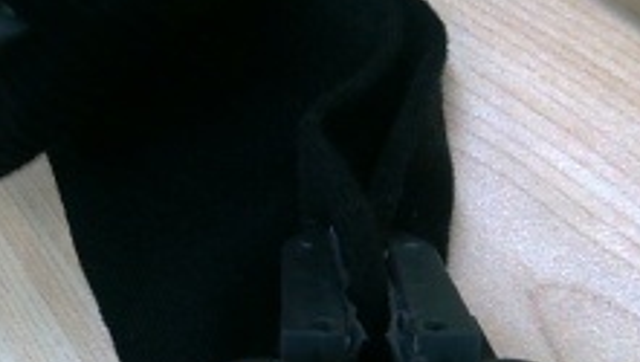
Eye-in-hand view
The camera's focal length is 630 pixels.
Q1. Depth-wise, which is further back, point column 79, row 230 or point column 551, row 317?
A1. point column 79, row 230

Q2. What's the spatial distance between point column 618, row 285 and point column 18, row 73?
A2. 10.3cm

Q3. Need depth of point column 618, row 285 from the camera.
A3. 11.0cm

Q4. What depth does the camera see point column 534, row 108 at?
A4. 12.4cm

Q5. Compute the norm of the vector from point column 534, row 108 to point column 221, row 215.
A5. 6.4cm

Q6. I want to know how far point column 256, row 33 is from point column 79, row 230.
A6. 6.0cm

Q7. Measured from the camera, is point column 18, row 73 farther than point column 221, row 215? Write 1 for yes and 0 for no.
A7. 0

